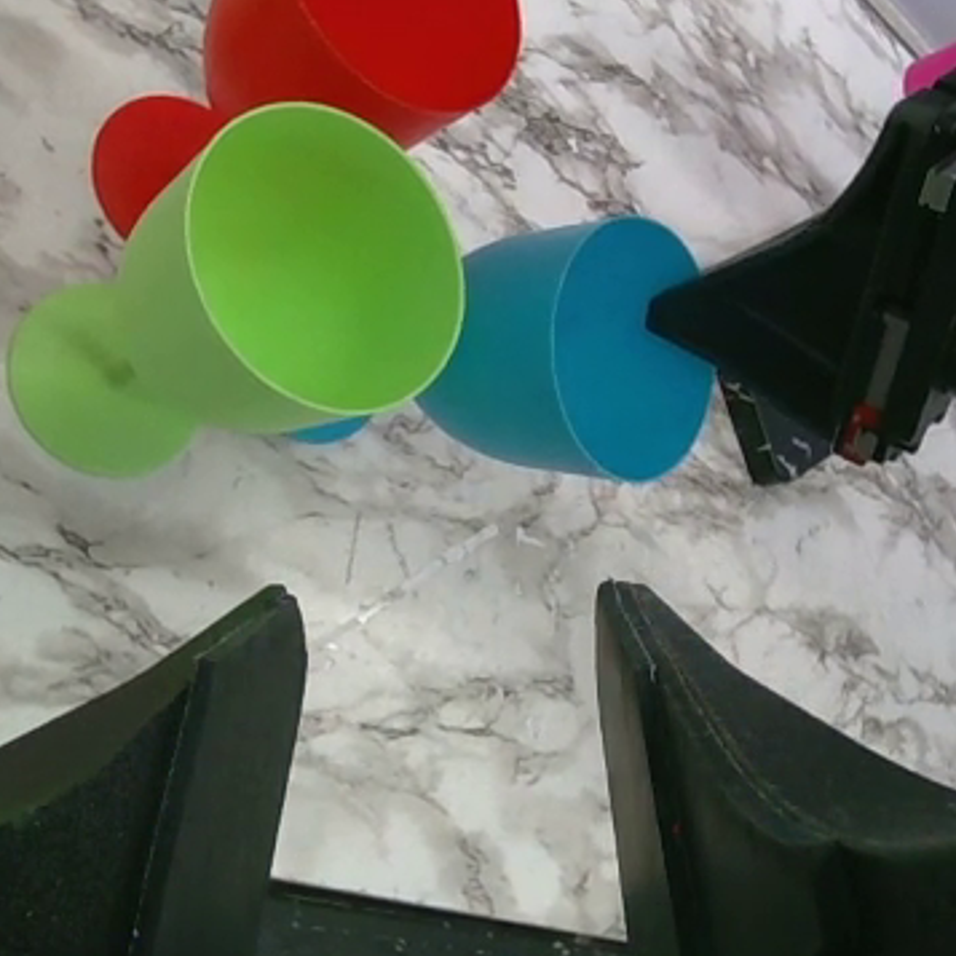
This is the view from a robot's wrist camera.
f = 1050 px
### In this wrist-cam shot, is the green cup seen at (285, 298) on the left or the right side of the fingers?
Left.

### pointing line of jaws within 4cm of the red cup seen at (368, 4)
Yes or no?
No.

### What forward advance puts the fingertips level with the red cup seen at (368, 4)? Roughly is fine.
26cm.

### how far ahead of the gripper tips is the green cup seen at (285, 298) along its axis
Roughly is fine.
18cm.

